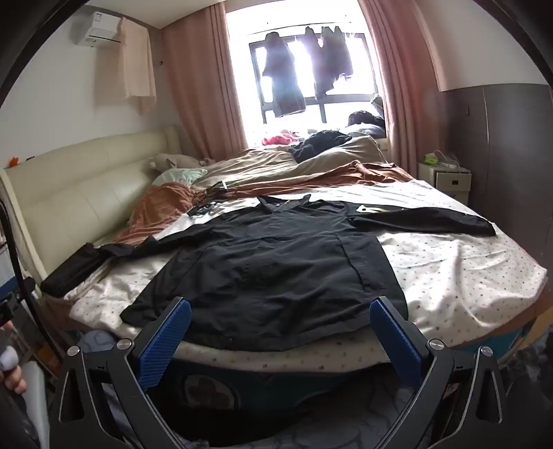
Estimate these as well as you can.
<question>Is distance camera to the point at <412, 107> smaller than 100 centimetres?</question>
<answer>no</answer>
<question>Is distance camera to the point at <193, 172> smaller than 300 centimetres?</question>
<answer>yes</answer>
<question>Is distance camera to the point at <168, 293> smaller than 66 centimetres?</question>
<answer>yes</answer>
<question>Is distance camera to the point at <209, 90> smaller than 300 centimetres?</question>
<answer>yes</answer>
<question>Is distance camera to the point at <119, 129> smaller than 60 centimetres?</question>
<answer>no</answer>
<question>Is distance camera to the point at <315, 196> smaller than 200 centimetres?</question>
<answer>yes</answer>
